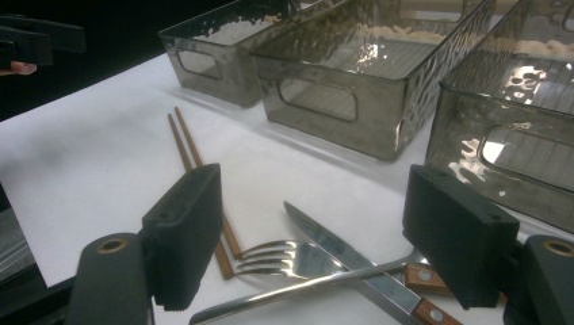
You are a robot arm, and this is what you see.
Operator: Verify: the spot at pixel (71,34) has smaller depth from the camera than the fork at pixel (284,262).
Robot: Nope.
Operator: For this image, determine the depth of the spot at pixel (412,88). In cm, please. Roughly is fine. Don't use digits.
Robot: Twenty-one centimetres.
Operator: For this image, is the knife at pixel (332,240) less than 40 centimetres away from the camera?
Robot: Yep.
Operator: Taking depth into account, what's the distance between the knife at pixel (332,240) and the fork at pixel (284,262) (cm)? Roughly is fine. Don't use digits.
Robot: Three centimetres.
